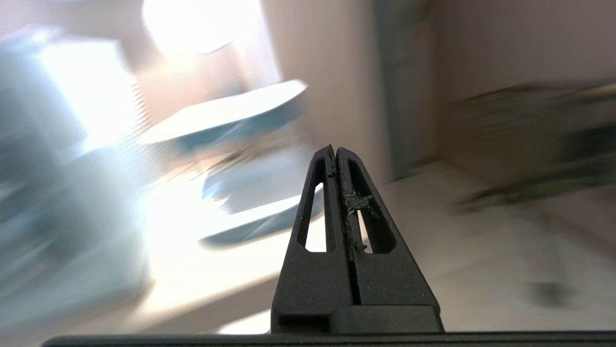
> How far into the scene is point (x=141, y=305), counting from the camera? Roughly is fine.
56 centimeters
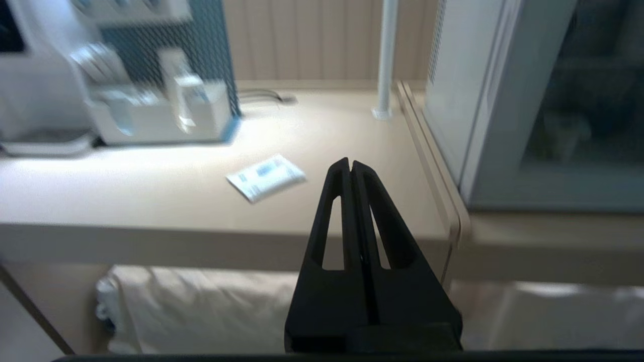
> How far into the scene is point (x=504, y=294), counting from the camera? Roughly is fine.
73 centimeters
